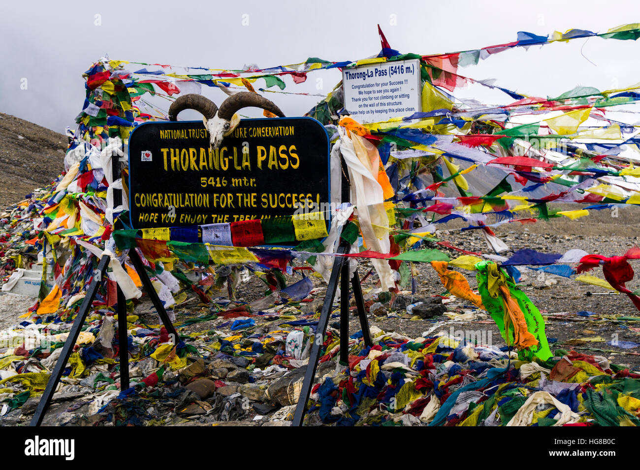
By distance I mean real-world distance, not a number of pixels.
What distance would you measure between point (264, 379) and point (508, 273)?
2.94 metres

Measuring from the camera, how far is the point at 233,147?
4113 millimetres

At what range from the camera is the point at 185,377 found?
528 centimetres

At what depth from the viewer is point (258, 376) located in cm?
543

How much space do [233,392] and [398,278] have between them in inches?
140

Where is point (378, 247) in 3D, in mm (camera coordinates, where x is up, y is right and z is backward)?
(-89, 433, -3752)

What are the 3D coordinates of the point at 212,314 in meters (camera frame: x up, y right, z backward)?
(-1.24, -1.68, -7.97)

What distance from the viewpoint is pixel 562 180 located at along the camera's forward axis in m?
3.38

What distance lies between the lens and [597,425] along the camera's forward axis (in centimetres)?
309

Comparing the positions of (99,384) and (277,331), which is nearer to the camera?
(99,384)

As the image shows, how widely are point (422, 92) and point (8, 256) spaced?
11.1 metres

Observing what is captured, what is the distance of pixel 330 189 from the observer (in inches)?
153

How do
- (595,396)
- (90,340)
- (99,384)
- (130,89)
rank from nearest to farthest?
(595,396), (99,384), (90,340), (130,89)

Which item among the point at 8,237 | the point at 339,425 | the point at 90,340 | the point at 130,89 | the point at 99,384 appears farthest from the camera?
the point at 8,237

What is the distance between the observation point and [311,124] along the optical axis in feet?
12.8

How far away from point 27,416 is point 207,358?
185 centimetres

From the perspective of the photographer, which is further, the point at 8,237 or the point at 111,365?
the point at 8,237

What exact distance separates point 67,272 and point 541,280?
835 centimetres

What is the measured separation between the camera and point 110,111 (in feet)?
24.5

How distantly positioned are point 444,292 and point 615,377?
18.3 feet

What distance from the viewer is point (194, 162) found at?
422 cm

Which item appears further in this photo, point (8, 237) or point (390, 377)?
point (8, 237)

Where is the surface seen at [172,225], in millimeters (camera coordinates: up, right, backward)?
(77, -1249, -4305)
